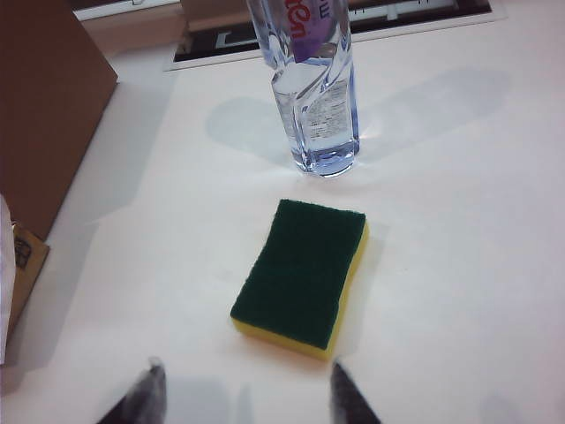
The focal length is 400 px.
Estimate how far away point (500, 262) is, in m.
0.280
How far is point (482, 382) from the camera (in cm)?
24.2
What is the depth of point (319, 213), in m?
0.299
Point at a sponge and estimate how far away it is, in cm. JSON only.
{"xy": [289, 305], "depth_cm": 26.5}
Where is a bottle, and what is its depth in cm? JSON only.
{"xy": [303, 34], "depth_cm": 24.0}
